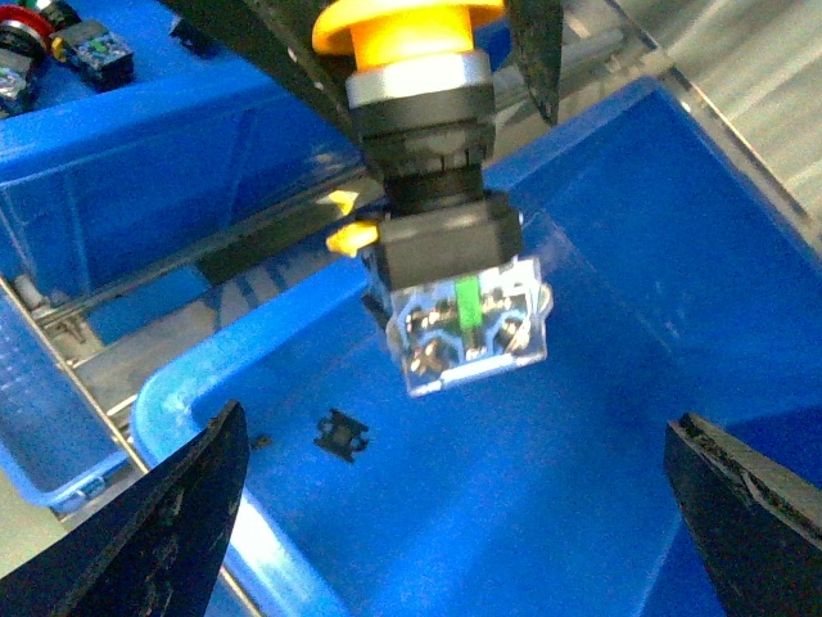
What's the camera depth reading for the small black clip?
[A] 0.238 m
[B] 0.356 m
B
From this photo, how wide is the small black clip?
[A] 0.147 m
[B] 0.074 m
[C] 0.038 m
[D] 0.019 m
C
